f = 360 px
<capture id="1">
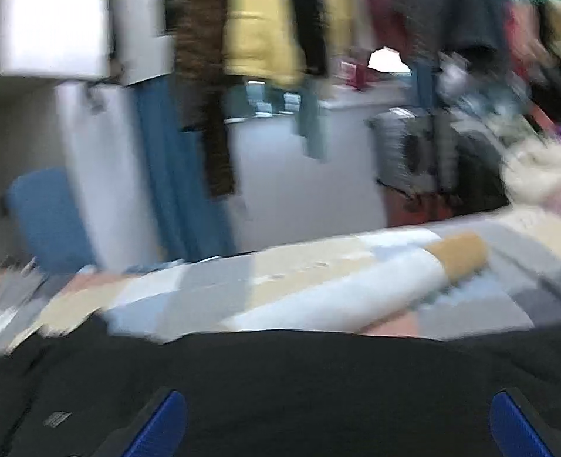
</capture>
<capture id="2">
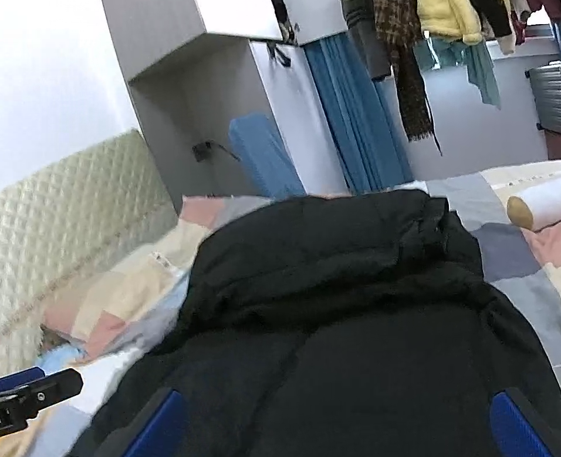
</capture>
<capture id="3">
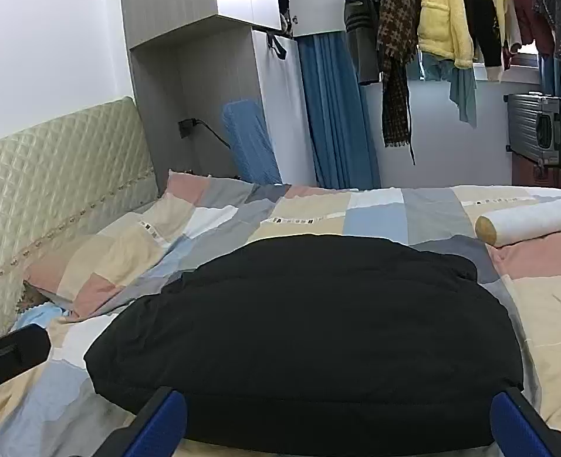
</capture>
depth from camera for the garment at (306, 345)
Somewhere near 1.1 feet.

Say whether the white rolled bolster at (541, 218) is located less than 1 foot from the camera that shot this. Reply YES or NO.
NO

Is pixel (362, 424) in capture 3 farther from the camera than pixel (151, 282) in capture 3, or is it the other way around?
The farther one is pixel (151, 282) in capture 3.

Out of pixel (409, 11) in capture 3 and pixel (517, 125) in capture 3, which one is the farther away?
pixel (517, 125) in capture 3

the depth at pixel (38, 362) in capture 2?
About 2.6 feet from the camera.

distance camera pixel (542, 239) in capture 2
1.6 feet, roughly.

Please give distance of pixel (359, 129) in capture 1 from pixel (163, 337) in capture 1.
Best guess: 6.2 feet.

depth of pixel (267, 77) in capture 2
It's about 5.4 feet away.

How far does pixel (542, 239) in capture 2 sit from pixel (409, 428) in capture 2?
1.4 feet or so.

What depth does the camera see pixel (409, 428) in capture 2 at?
Pixel (409, 428) in capture 2 sits about 0.8 feet away.

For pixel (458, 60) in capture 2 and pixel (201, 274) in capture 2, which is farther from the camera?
The more distant is pixel (458, 60) in capture 2.

